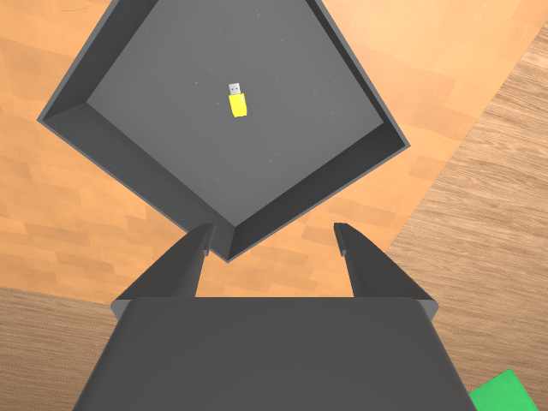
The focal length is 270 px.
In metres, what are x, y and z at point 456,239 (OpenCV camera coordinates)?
(0.984, 0.182, 1.455)

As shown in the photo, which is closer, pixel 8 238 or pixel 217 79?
pixel 217 79

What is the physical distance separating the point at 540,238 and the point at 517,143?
650 millimetres

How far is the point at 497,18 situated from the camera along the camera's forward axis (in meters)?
0.280

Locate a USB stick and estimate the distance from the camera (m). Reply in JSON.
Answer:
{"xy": [237, 100], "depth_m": 0.325}

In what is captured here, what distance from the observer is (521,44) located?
292 millimetres

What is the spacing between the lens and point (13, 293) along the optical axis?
1.854 metres

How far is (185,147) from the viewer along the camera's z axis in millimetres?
370

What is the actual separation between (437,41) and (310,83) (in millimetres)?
141

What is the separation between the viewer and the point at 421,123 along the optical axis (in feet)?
1.129

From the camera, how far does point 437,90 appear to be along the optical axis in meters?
0.321

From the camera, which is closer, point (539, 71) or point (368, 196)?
point (368, 196)

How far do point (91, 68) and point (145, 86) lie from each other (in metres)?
0.060

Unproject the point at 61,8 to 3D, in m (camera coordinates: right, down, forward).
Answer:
(-0.226, -0.209, 0.287)

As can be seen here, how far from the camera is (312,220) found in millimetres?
438

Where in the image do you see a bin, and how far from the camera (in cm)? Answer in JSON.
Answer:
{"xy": [187, 124], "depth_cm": 35.1}

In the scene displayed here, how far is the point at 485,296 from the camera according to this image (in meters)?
1.718

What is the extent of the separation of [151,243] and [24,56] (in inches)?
11.82

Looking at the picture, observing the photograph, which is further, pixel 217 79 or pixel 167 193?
pixel 167 193
